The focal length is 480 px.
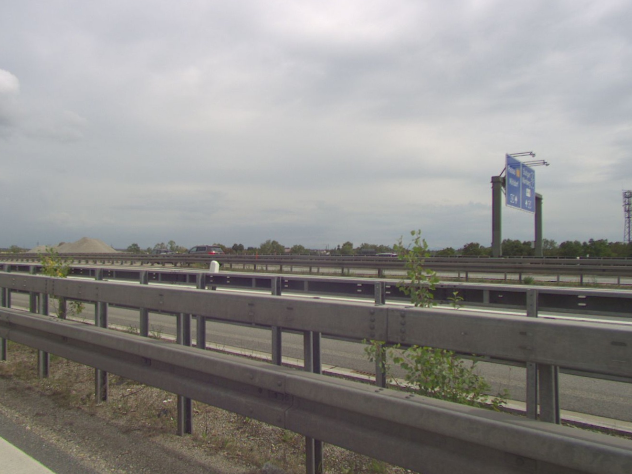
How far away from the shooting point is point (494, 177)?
3905 cm

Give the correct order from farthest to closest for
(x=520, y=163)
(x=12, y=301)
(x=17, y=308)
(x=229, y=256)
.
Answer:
(x=520, y=163) → (x=229, y=256) → (x=12, y=301) → (x=17, y=308)

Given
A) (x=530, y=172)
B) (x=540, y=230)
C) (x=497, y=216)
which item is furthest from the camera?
(x=540, y=230)

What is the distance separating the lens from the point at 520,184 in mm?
43711

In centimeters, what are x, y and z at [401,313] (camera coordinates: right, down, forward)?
(178, 159, 1037)

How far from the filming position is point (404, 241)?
4.27 metres

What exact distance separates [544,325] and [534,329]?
406 mm

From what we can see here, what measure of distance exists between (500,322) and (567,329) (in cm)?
114

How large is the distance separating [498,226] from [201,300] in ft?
104

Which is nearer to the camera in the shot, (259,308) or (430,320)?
(430,320)

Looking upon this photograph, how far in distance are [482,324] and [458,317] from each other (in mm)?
801

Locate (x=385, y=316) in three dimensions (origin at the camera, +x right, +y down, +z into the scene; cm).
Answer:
(141, 160, 1009)

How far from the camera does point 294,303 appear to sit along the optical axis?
12064mm

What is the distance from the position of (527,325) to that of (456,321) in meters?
1.18

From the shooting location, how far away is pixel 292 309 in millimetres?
10768

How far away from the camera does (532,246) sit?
5116 centimetres

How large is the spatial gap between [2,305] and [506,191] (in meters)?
37.1

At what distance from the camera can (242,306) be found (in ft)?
38.1

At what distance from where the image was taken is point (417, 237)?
160 inches

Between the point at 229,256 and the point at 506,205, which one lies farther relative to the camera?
the point at 506,205

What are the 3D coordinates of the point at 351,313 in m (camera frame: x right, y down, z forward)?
(0.72, 1.60, 10.31)

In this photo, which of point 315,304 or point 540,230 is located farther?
point 540,230

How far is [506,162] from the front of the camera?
131 ft
